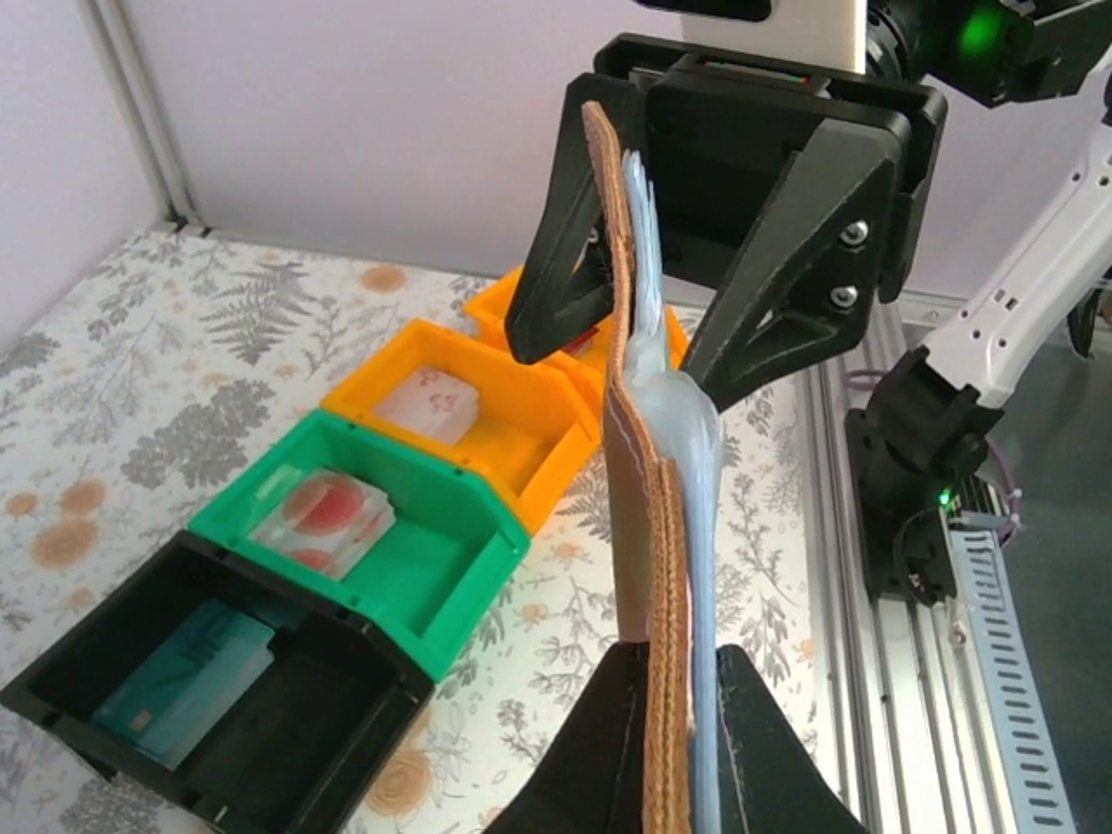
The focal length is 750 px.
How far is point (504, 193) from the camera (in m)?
0.813
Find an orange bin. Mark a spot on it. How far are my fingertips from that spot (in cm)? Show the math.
Where the fingertips would meet: at (679, 687), depth ≈ 9.5 cm
Orange bin: at (525, 447), depth ≈ 63.8 cm
Ahead = object depth - fingertip depth = 63.8 - 9.5 = 54.3 cm
Right of the fingertips ≈ -12.0 cm
Down from the fingertips ≈ -0.7 cm
Straight-line distance = √(ahead² + right² + down²) = √(54.3² + (-12.0)² + (-0.7)²) = 55.6 cm
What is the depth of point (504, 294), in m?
0.673
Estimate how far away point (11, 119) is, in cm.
62.5
